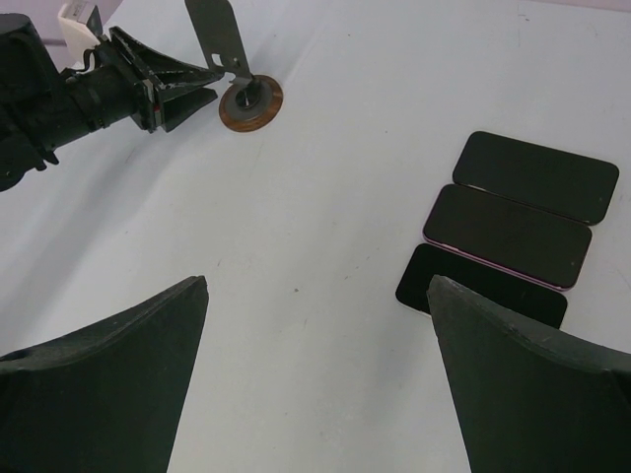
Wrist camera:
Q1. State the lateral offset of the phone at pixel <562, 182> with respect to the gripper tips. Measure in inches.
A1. right: 9

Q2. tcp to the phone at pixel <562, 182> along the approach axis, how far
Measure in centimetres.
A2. 20

